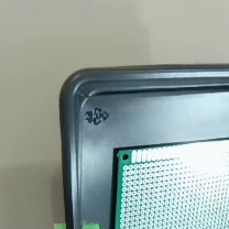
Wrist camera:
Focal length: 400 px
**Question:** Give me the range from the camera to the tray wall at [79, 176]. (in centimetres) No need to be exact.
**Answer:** 12 cm

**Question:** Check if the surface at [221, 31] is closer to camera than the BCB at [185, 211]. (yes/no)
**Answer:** No

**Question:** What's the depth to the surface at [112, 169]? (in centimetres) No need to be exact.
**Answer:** 15 cm

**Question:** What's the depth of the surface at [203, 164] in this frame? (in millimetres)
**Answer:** 171 mm

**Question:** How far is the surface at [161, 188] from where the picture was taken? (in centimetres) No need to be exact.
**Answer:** 17 cm

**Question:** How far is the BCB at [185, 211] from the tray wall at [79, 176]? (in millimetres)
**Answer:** 70 mm

